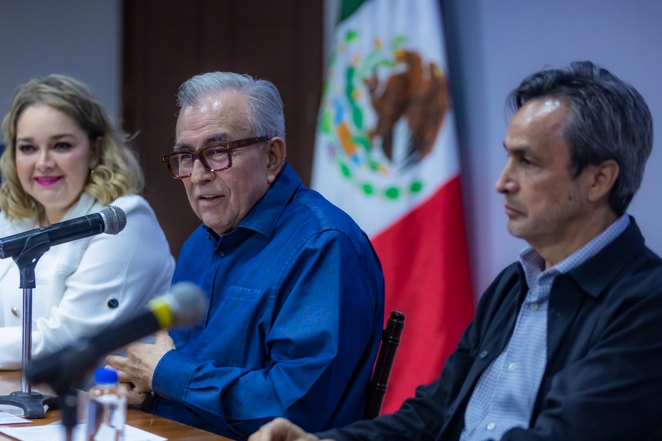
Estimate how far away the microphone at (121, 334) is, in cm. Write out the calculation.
Edge pixels: (33, 383), (204, 293)
Physical size across the line of sight ≈ 24.2 cm
Apparent size = √((204 - 33)² + (383 - 293)²) = 193 px
Focal length ≈ 2600 px
Depth = focal length × physical size / apparent size = 2600 × 24.2 / 193 = 326.0 cm
